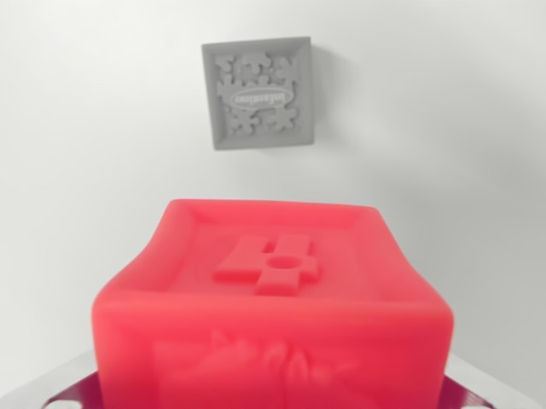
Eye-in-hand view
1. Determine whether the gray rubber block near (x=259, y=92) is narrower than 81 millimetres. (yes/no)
yes
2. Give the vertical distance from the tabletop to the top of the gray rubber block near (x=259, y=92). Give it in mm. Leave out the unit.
53
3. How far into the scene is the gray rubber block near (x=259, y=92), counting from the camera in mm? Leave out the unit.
224
